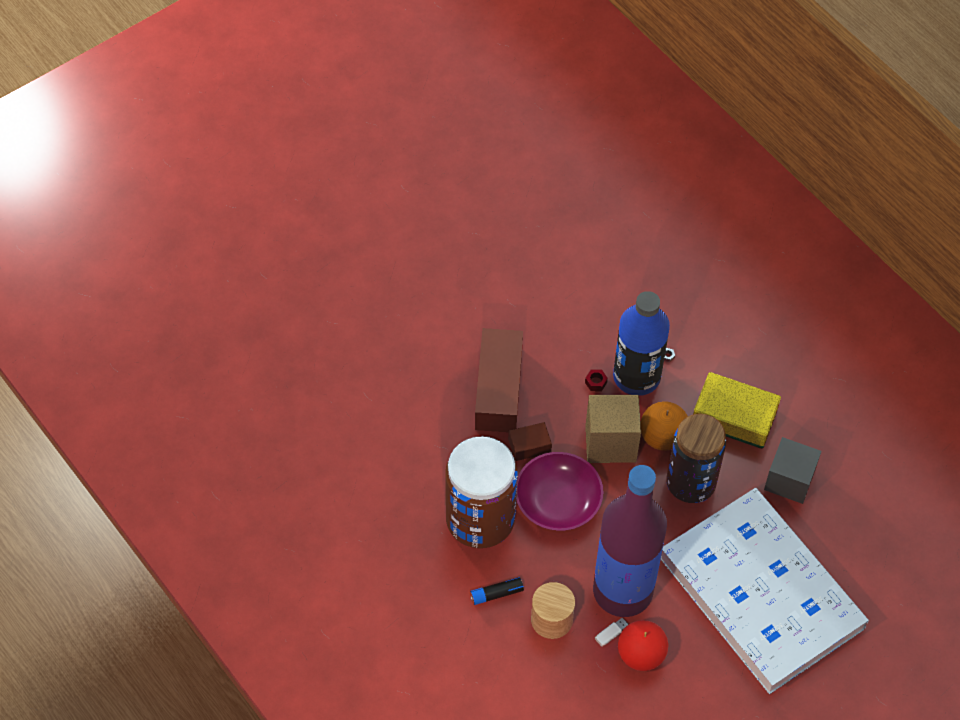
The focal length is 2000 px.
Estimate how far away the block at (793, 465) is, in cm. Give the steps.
Actual size ≈ 7.2 cm
Edge pixels: (782, 496), (801, 444)
Size in pixels = √((801 − 782)² + (496 − 444)²) = 55 px
Depth = focal length × actual size / size in pixels = 2000 × 7.2 / 55 = 261.8 cm
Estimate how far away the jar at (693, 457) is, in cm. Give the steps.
Actual size ≈ 6.3 cm
Edge pixels: (671, 453), (721, 463)
Size in pixels = √((721 − 671)² + (463 − 453)²) = 51 px
Depth = focal length × actual size / size in pixels = 2000 × 6.3 / 51 = 247.1 cm
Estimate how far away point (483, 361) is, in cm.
261.4
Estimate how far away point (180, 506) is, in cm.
255.2
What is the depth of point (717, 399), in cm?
259.8
